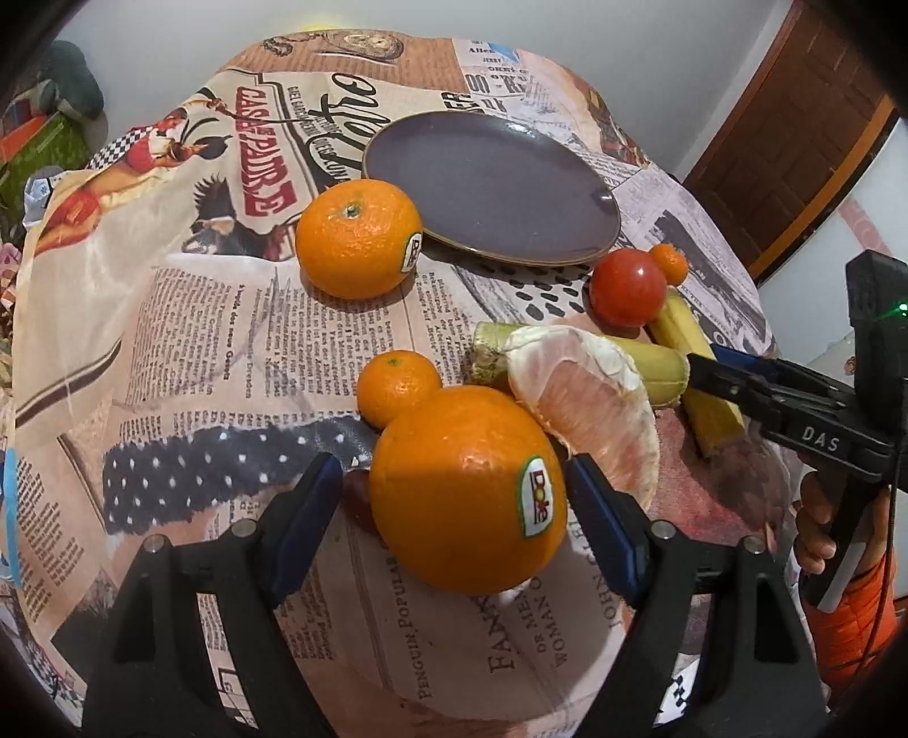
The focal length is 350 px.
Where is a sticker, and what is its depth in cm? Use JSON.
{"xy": [537, 497], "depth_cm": 8.3}
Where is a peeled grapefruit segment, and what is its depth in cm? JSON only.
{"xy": [589, 408], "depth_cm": 11.0}
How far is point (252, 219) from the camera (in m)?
0.174
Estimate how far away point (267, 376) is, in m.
0.136
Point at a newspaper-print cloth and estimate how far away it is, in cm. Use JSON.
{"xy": [227, 352], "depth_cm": 13.4}
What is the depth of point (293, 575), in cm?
6.5
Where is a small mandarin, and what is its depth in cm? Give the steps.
Pixel: (396, 386)
Edges: (357, 408), (427, 358)
Size in pixels = sqrt((427 - 357)^2 + (408 - 358)^2) = 86 px
Actual size: about 3.2 cm
Distance from the camera = focal length * actual size / size in pixels = 350 * 3.2 / 86 = 13.0 cm
